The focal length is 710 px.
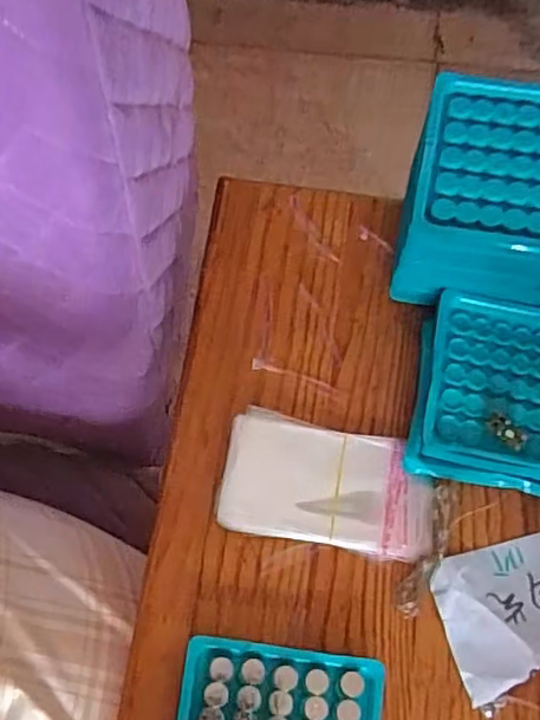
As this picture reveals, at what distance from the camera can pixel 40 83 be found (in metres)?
0.269

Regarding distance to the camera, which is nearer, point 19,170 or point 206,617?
point 19,170

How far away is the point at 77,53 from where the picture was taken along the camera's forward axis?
0.270 m

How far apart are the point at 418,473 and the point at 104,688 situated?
7.76 inches

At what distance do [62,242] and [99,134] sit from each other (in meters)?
0.055

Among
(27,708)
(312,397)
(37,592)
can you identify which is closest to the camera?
(27,708)

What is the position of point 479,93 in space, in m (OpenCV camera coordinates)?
(0.106, -0.133, 0.395)

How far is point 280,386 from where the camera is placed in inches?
15.71

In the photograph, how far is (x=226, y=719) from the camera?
308 mm

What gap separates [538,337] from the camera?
397mm

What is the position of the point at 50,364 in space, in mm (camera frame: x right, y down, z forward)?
(-127, 4, 408)

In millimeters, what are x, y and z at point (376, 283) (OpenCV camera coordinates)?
(62, -43, 434)

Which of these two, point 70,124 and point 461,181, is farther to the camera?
point 461,181

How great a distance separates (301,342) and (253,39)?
96.1cm

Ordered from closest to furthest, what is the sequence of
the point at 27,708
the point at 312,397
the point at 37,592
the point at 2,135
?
the point at 2,135 < the point at 27,708 < the point at 37,592 < the point at 312,397

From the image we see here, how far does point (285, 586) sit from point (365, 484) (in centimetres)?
6.9

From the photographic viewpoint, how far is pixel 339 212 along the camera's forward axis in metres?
0.453

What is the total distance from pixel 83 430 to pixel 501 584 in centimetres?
28.1

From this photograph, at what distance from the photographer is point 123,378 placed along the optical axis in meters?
0.426

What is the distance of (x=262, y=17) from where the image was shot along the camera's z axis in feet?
4.115

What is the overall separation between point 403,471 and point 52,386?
21.3 centimetres

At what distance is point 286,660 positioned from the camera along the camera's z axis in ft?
1.057

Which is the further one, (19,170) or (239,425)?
(239,425)
